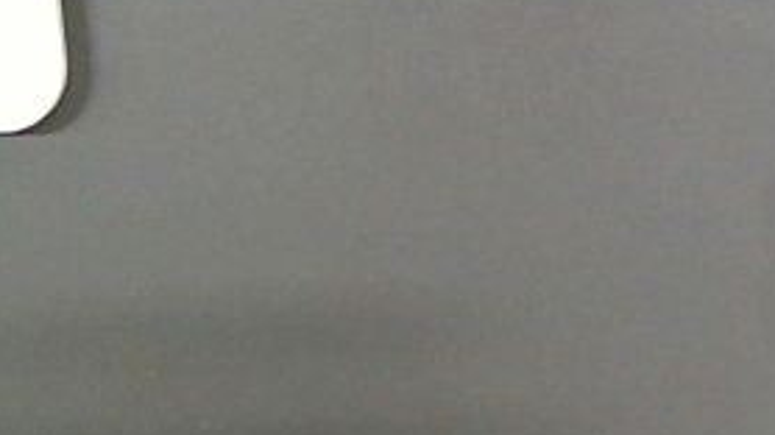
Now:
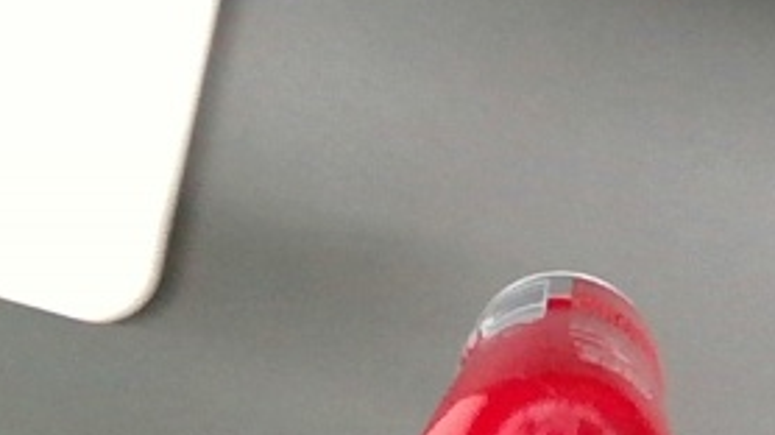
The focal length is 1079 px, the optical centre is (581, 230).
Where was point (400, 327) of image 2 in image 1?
[313, 55]
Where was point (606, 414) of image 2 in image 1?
moved
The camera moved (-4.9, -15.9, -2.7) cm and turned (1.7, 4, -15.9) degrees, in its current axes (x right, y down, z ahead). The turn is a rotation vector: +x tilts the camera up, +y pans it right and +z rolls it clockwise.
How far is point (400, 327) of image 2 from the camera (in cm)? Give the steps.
Match in image 1: (313, 55)
Lens distortion: small
With the camera's turn undone = (313, 55) rotated by (-1.7, -4, 15.9) degrees = (289, 7)
Disparity in y = 7 - 327 = -320 px
Pixels from centre = 7 - 230 = -223 px
Depth = (focal length * move down - pixels from centre * move ahead) / disparity = (1079 * (-15.9) - (-223) * (-2.7)) / (-320) = (-17156.1 - 602.1) / (-320) = -17758.2 / (-320) = 55.5 cm
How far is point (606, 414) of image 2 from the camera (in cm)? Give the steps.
Match in image 1: it moved, so can't triangulate
Depth ≈ 16.5 cm
